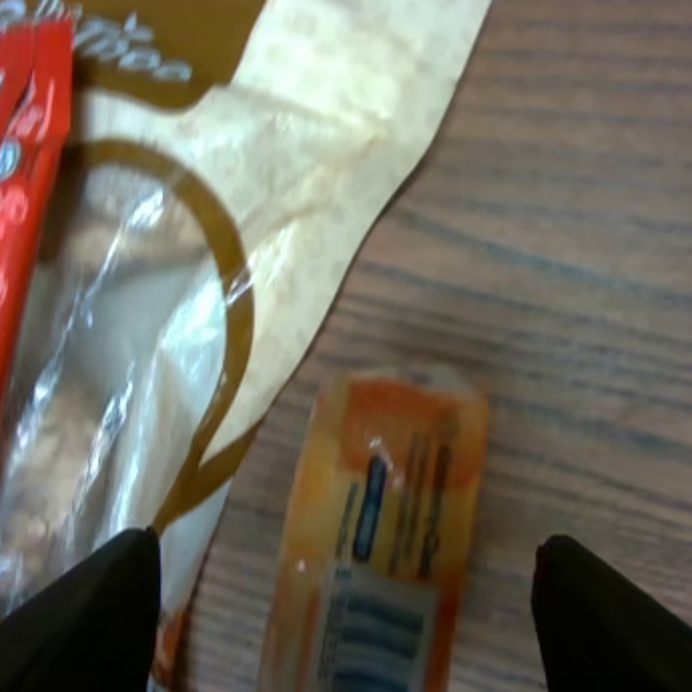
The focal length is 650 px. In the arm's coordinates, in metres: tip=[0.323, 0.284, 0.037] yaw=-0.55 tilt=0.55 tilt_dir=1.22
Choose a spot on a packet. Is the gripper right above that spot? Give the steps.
Packet: pixel (374, 550)
Going straight down, the gripper lands at: (352, 567)
Gap right in the image ~ 0.004 m
Gap up in the image ~ 0.005 m
Image right, in the arm's axes = (cos(yaw), sin(yaw)) = (cos(-0.55), sin(-0.55)) = (0.853, -0.523)
Image up, in the arm's axes = (-sin(yaw), cos(yaw)) = (0.523, 0.853)
Move = gap right * image right + gap up * image up = 0.004 * (0.853, -0.523) + 0.005 * (0.523, 0.853) = (0.006, 0.002) m
Goal = tip + move = (0.323, 0.284) + (0.006, 0.002) = (0.329, 0.286) m
Length of the move = sqrt(0.006**2 + 0.002**2) = 0.006 m
Lined up (within 0.02 m)? 0.006 < 0.02, so yes
